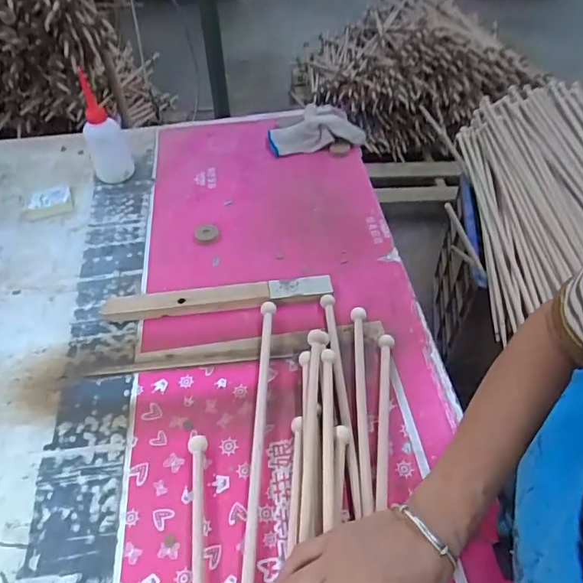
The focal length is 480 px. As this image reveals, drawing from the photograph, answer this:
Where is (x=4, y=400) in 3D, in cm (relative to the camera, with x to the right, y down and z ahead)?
(-32.4, 12.3, 53.8)

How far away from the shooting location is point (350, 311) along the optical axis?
594mm

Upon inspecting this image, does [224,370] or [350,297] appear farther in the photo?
[350,297]

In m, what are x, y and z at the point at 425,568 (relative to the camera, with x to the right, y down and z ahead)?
(0.099, 0.205, 0.352)

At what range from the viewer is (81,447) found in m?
0.501

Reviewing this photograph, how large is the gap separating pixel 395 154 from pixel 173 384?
1.368 m

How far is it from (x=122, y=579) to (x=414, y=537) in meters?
0.257

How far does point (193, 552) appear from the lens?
43.0 centimetres

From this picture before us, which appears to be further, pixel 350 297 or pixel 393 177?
pixel 393 177

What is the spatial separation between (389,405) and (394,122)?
52.70 inches

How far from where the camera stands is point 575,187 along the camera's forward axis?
1054 millimetres

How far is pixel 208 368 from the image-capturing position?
55.5 cm

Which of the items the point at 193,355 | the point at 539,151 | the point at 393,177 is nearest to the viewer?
the point at 193,355

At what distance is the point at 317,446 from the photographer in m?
0.480

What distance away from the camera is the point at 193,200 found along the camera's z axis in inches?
29.66

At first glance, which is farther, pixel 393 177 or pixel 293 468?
pixel 393 177

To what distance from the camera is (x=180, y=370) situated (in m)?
0.554

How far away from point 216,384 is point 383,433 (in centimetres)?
19.2

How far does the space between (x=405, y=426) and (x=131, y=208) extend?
0.522 meters

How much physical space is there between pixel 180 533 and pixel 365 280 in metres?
0.366

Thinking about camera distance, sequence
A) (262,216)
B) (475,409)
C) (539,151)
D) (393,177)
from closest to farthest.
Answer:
(475,409), (262,216), (539,151), (393,177)

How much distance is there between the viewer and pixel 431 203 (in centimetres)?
157.8

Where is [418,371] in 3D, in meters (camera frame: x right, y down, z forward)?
(0.146, 0.092, 0.545)
